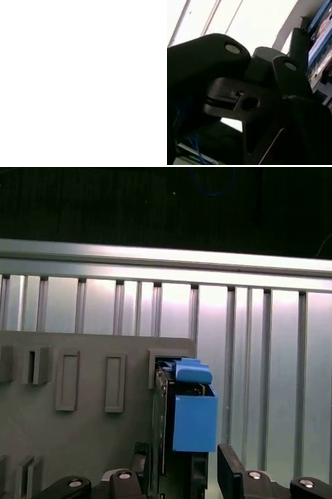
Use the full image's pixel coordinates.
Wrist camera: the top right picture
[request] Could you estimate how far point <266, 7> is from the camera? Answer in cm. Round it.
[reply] ~28 cm.
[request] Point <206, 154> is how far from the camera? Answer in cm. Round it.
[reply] ~123 cm.
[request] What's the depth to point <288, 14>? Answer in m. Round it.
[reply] ~0.27 m.
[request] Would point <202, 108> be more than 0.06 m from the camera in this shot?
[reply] Yes.
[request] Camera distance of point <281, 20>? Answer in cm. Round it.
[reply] ~28 cm.
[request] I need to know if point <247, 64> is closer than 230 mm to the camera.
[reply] Yes.
